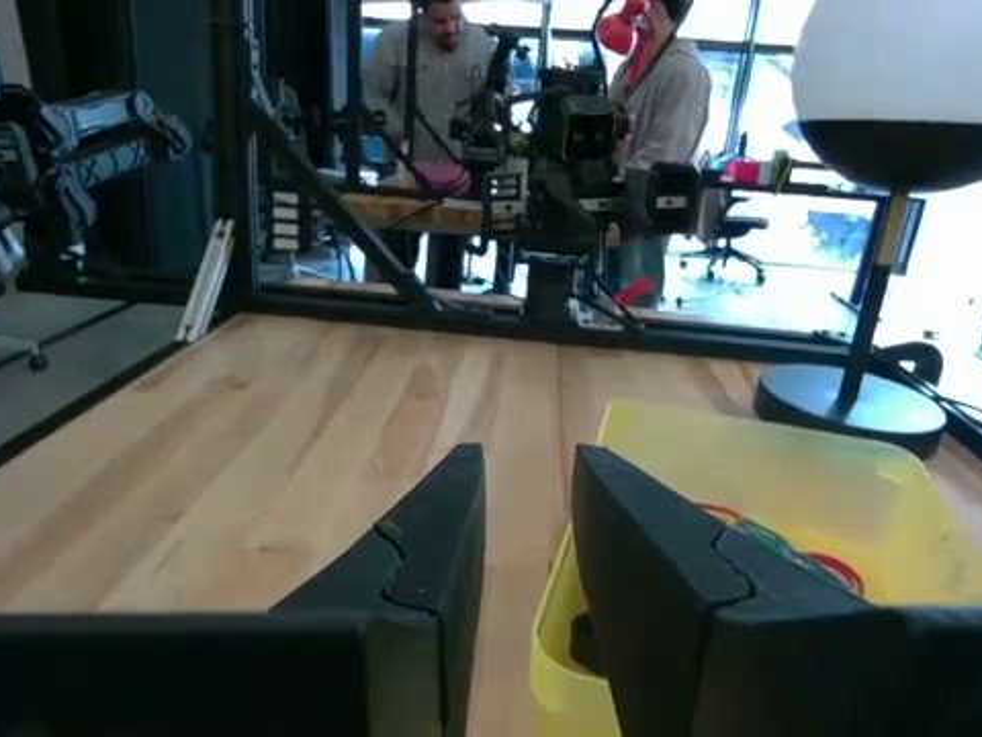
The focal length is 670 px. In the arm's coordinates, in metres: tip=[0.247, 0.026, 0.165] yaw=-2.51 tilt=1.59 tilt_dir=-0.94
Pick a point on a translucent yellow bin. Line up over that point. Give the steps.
Translucent yellow bin: at (841, 492)
Where the gripper would land: below the picture
Offset right in the picture: about 0.227 m
Offset up in the picture: about 0.273 m
Picture right, in the arm's axes = (cos(yaw), sin(yaw)) = (cos(-2.51), sin(-2.51)) = (-0.807, -0.590)
Picture up, in the arm's axes = (-sin(yaw), cos(yaw)) = (0.590, -0.807)
Move = offset right * picture right + offset up * picture up = 0.227 * (-0.807, -0.590) + 0.273 * (0.590, -0.807) = (-0.022, -0.354) m
New position = tip + move = (0.247, 0.026) + (-0.022, -0.354) = (0.225, -0.328) m
Length of the move = sqrt((-0.022)^2 + (-0.354)^2) = 0.355 m
Lined up before moving (within 0.02 m)? 0.355 >= 0.02, so no
